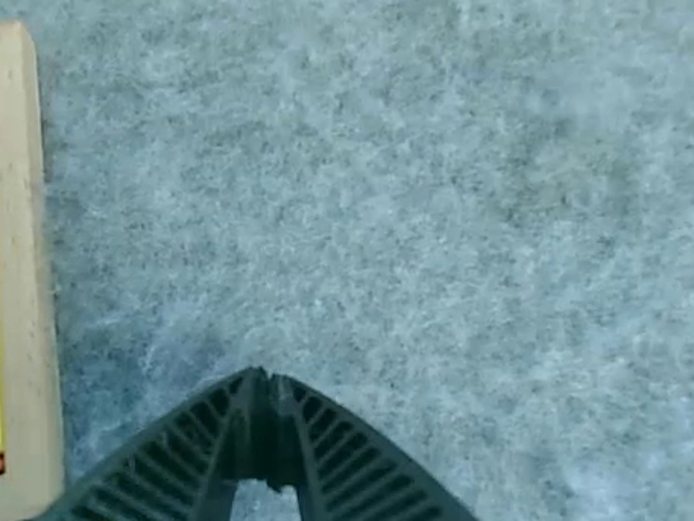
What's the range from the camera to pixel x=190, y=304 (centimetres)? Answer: About 15.5 centimetres.
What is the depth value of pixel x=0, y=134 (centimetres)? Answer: The depth is 15.9 centimetres.
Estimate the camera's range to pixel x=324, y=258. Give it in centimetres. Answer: Around 15.9 centimetres.
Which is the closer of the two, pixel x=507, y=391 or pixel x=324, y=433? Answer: Going with pixel x=324, y=433.
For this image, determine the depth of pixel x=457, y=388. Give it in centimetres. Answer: Roughly 15.1 centimetres from the viewpoint.
